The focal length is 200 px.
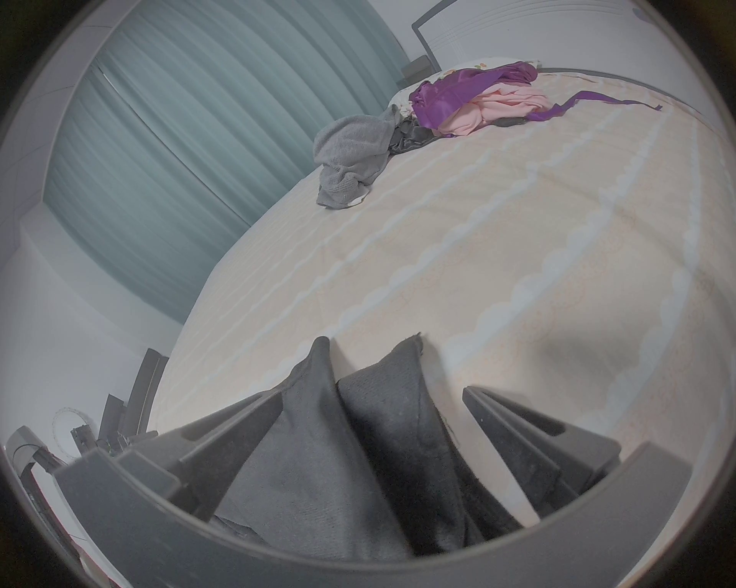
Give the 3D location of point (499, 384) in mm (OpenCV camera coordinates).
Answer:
(67, 46, 84)

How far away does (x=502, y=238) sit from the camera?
128 mm

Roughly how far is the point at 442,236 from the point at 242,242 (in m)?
1.054

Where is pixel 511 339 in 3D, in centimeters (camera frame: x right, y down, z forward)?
(7.9, 2.5, 9.2)

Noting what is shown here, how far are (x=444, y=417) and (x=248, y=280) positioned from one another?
463 millimetres

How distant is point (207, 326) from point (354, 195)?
49.9cm

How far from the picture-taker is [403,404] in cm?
9.8

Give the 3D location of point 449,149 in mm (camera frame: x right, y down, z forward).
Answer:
(130, -231, 259)

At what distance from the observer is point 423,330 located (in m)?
0.127

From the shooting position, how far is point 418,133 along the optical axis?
0.326 meters

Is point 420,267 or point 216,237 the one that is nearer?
point 420,267

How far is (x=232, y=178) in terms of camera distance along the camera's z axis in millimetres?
1149

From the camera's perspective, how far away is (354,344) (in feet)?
0.493

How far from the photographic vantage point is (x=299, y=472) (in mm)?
102

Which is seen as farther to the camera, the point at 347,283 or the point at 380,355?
the point at 347,283

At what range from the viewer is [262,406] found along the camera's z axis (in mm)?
72

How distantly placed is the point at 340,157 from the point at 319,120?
49.18 inches

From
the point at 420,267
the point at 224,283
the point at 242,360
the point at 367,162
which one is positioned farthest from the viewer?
the point at 224,283

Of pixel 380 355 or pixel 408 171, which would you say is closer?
pixel 380 355

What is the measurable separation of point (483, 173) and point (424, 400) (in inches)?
9.09

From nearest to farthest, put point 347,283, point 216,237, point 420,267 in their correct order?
point 420,267
point 347,283
point 216,237

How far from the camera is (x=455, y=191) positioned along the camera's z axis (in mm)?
189

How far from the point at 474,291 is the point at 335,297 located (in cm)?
12.7
